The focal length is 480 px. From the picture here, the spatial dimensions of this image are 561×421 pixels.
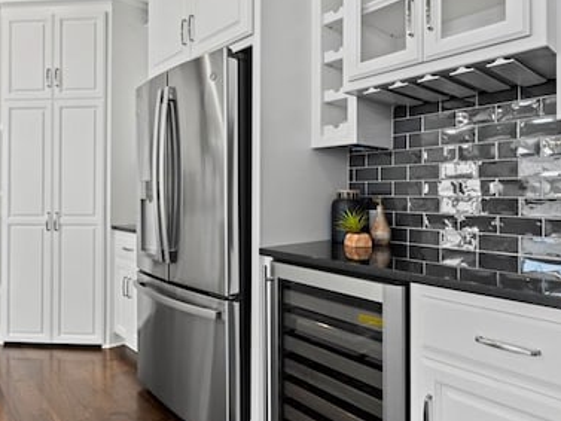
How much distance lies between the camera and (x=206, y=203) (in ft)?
7.05

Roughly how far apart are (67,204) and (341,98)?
2326 millimetres

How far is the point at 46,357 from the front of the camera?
10.8 ft

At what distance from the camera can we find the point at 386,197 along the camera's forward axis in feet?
7.56

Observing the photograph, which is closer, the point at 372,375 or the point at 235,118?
the point at 372,375

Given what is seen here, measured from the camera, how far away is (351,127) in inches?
82.8

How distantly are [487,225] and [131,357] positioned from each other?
98.3 inches

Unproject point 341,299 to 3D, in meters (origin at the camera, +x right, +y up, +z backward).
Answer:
(0.21, -0.31, -1.73)

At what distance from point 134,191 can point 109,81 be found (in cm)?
87

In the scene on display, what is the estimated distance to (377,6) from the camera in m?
1.84

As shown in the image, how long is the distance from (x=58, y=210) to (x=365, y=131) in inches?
97.7

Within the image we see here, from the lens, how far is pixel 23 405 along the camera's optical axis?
253cm

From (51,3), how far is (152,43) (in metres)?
1.27

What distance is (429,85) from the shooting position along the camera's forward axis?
1873 millimetres

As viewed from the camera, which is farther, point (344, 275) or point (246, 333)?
point (246, 333)

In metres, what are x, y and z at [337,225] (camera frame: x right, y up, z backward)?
(0.27, -0.07, -2.32)

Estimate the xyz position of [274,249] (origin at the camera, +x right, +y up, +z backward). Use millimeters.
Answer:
(-28, -158, -2001)

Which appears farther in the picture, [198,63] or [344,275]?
[198,63]

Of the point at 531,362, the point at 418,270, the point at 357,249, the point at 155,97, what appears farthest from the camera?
the point at 155,97

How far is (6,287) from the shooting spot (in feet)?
11.5

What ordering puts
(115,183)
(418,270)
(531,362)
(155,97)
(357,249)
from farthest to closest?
(115,183) → (155,97) → (357,249) → (418,270) → (531,362)

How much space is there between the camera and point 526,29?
1.43 m

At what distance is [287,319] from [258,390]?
14.3 inches
